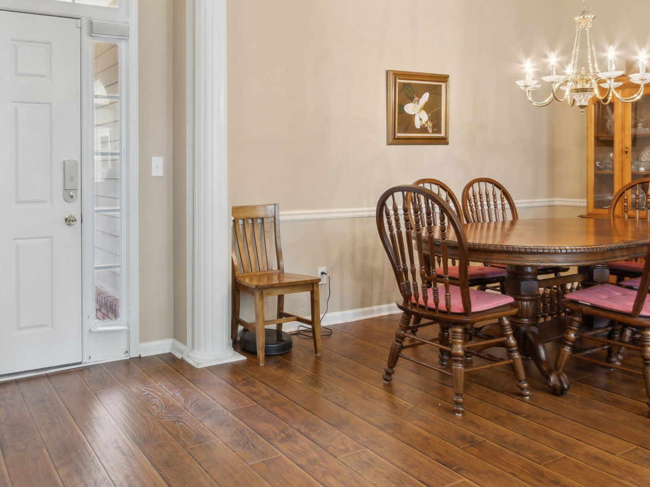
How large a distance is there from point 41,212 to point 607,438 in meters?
2.88

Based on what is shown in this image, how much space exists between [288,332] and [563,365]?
5.52ft

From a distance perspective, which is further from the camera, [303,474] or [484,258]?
[484,258]

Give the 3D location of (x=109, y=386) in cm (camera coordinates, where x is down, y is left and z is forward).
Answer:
(74, 113, 307)

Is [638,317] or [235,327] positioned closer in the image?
[638,317]

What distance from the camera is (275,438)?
2.61 meters

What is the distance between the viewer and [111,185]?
134 inches

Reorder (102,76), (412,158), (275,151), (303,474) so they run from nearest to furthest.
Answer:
(303,474) → (102,76) → (275,151) → (412,158)

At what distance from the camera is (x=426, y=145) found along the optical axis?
16.2 feet

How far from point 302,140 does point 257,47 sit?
0.72 m

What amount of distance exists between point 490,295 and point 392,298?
165 centimetres

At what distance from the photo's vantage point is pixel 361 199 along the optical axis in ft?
15.0

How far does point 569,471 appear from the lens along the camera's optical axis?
2460 mm

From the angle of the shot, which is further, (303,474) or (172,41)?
(172,41)

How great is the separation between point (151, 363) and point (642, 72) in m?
3.26

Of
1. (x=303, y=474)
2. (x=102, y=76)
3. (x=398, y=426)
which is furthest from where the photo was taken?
(x=102, y=76)

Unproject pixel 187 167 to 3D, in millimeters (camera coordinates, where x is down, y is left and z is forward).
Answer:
(-450, 819, 3448)

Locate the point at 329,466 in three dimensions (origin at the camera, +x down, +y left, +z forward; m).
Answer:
(0.84, 0.00, 2.40)

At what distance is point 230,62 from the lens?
3.76 metres

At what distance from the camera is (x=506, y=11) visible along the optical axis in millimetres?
5422

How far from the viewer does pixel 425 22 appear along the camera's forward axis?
484 centimetres

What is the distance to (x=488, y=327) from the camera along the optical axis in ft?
14.4

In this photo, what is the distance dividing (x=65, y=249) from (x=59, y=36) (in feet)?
3.91
